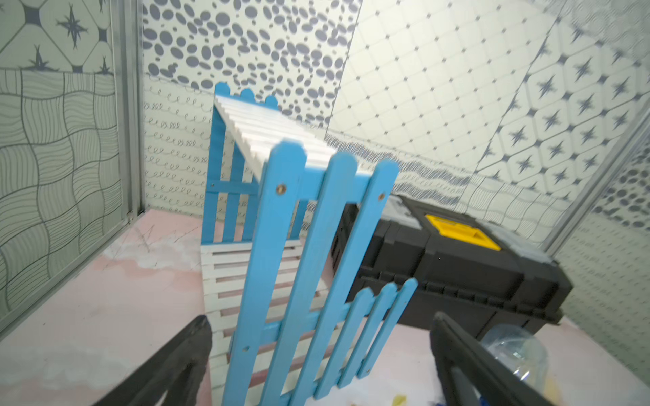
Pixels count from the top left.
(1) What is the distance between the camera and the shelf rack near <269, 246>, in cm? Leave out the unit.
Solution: 14.4
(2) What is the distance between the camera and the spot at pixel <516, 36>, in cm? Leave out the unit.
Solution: 49.3
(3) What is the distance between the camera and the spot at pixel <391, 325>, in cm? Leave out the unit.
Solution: 28.9
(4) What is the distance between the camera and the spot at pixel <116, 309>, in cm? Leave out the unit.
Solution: 31.5
